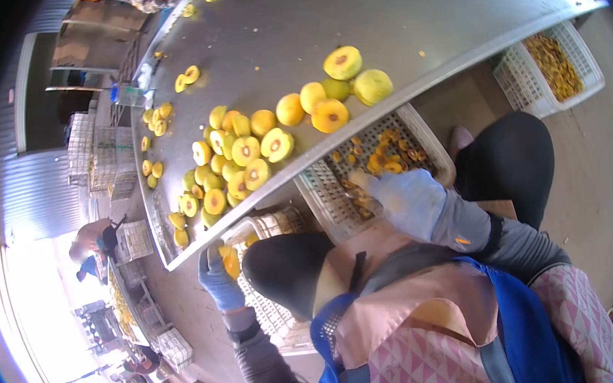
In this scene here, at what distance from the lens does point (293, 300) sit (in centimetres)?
47.4

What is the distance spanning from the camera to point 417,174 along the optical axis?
28.8 centimetres

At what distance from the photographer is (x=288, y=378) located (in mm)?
335

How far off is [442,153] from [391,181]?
9.35 inches

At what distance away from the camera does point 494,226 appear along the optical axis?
0.708 feet

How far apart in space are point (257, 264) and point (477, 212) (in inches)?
16.35

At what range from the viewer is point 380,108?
0.321 meters

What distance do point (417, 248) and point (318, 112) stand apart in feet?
0.991

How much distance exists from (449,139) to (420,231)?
1.717ft

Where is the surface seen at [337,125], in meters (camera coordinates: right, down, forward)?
(0.054, -0.120, 0.392)

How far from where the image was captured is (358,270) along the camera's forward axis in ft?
1.435

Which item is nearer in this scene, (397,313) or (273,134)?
(397,313)

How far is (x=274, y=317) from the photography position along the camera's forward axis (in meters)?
0.908

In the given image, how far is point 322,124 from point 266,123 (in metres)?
0.148

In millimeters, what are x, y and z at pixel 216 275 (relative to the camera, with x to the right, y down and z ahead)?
(-153, 139, 337)

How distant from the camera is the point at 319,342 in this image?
233mm

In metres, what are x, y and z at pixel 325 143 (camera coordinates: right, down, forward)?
(0.031, -0.080, 0.372)

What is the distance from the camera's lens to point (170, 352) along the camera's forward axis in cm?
165.0

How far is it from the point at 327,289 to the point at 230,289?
19.2cm
